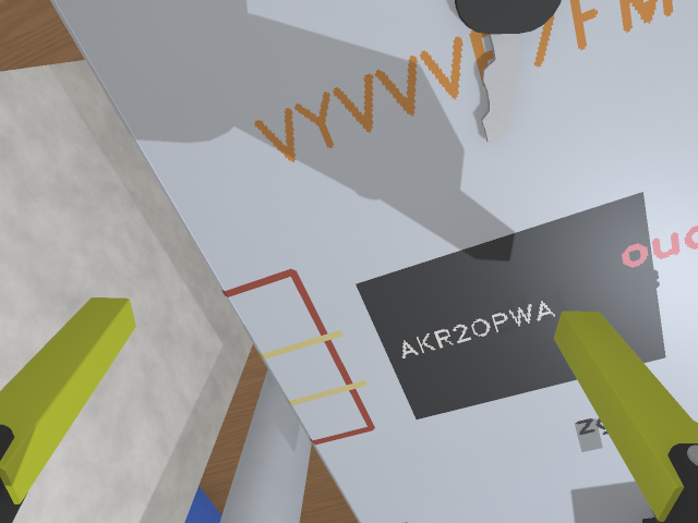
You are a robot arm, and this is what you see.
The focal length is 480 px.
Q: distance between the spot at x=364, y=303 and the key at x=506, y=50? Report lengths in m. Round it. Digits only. 0.08
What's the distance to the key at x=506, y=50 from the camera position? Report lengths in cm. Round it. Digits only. 11
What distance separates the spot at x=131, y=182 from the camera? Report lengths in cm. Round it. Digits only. 73
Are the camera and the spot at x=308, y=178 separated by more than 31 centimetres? no
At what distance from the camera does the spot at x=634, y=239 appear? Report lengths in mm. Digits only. 132
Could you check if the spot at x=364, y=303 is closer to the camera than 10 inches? yes
